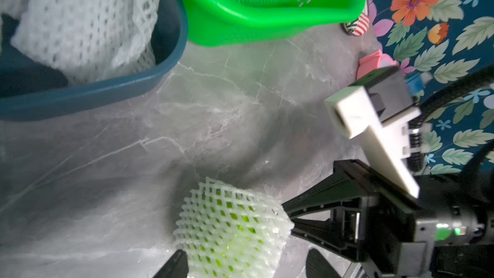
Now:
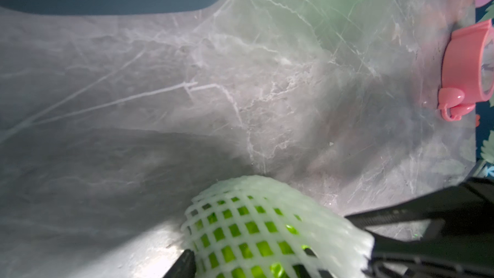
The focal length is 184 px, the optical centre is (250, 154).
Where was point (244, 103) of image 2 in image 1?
[188, 145]
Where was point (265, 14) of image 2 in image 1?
[195, 83]
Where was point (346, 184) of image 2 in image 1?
[287, 190]
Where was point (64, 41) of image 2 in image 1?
[54, 130]
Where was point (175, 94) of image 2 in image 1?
[133, 149]
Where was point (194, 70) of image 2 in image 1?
[146, 131]
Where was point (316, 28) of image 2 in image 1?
[238, 83]
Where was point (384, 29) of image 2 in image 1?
[296, 71]
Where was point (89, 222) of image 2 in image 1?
[76, 249]
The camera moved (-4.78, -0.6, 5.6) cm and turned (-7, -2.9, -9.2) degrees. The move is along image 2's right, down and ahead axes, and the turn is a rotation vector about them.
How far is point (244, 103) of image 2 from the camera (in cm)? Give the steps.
In image 1: (188, 145)
Lens distortion: small
Without the rotation = (188, 145) rotated by (7, 2.9, 9.2) degrees = (201, 113)
Parallax in x = 201 - 244 = -43 px
Pixels from centre = 201 - 250 = -49 px
Depth = (focal length × move right - pixels from centre × move ahead) / parallax = (184 × (-4.78) - (-49) × 5.6) / (-43) = (-879.52 - (-274.4)) / (-43) = -605.12 / (-43) = 14.1 cm
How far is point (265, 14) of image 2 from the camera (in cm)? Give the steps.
In image 1: (195, 83)
Lens distortion: small, but non-square pixels can throw off triangulation
Depth by eye ≈ 14.2 cm
